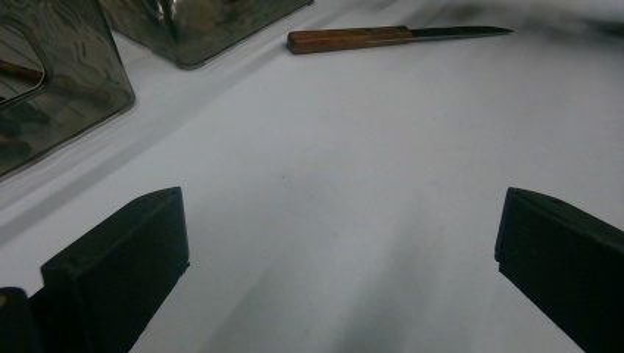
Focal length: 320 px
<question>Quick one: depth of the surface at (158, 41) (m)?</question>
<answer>Maybe 0.201 m.</answer>
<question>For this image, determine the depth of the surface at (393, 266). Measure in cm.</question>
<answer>Depth: 13.7 cm.</answer>
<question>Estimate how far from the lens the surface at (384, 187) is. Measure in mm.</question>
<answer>I'd estimate 164 mm.</answer>
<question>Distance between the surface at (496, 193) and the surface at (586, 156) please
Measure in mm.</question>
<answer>Roughly 78 mm.</answer>
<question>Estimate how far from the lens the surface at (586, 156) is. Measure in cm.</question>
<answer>Around 19.5 cm.</answer>
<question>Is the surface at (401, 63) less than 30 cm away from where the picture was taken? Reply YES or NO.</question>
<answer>YES.</answer>
